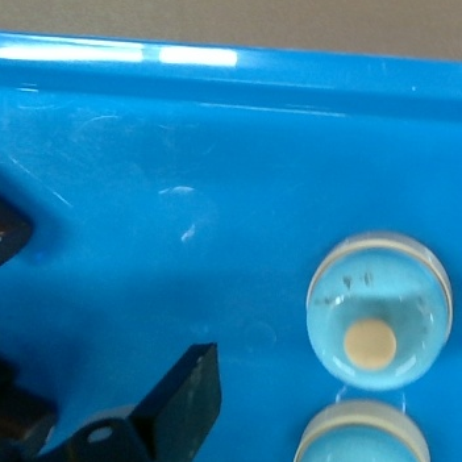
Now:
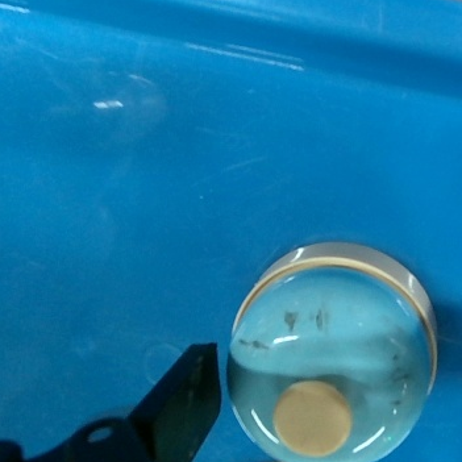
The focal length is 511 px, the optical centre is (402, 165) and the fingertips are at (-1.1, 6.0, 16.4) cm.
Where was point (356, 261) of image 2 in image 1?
[387, 241]
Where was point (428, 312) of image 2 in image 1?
[442, 275]
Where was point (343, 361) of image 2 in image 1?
[386, 305]
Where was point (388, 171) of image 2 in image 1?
[402, 178]
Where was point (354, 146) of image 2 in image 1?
[375, 163]
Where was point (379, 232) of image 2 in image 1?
[401, 221]
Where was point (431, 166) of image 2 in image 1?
[431, 172]
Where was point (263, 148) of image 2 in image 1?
[312, 172]
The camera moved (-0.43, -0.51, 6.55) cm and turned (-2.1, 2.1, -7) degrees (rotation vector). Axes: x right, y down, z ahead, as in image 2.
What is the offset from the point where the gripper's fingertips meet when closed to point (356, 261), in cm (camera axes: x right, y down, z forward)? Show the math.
Match in image 1: (387, 241)
Lens distortion: small
With the camera's turn undone = (387, 241) rotated by (2.1, -2.1, 7) degrees = (360, 219)
Parallax in y = 219 - 261 = -42 px
Pixels from centre = 219 - 165 = 54 px
Depth = (focal length · move down - pixels from centre · move ahead) / parallax = (511 · (-0.51) - 54 · 6.55) / (-42) = (-260.61 - 353.7) / (-42) = -614.31 / (-42) = 14.6 cm
Right of the camera = (x - centre x) · depth / focal length = (356 - 402) · 14.6 / 511 = -1.3 cm
Down from the camera = (y - centre y) · depth / focal length = (261 - 165) · 14.6 / 511 = 2.7 cm
Offset = (right, down, depth) - fingertips = (-1.3, 2.7, 14.6) - (-1.1, 6.0, 16.4) = (-0.2, -3.3, -1.8) cm
Would closing now pinch that exact spot? no
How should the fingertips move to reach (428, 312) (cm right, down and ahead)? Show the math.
Match in image 1: (442, 275)
Lens distortion: small
With the camera's turn undone = (442, 275) rotated by (2.1, -2.1, 7) degrees = (411, 258)
Parallax in y = 258 - 312 = -54 px
Pixels from centre = 258 - 165 = 93 px
Depth = (focal length · move down - pixels from centre · move ahead) / parallax = (511 · (-0.51) - 93 · 6.55) / (-54) = (-260.61 - 609.15) / (-54) = -869.76 / (-54) = 16.1 cm
Right of the camera = (x - centre x) · depth / focal length = (428 - 402) · 16.1 / 511 = 0.8 cm
Down from the camera = (y - centre y) · depth / focal length = (312 - 165) · 16.1 / 511 = 4.6 cm
Offset = (right, down, depth) - fingertips = (0.8, 4.6, 16.1) - (-1.1, 6.0, 16.4) = (1.9, -1.4, -0.3) cm
Would closing now pinch that exact spot? maybe
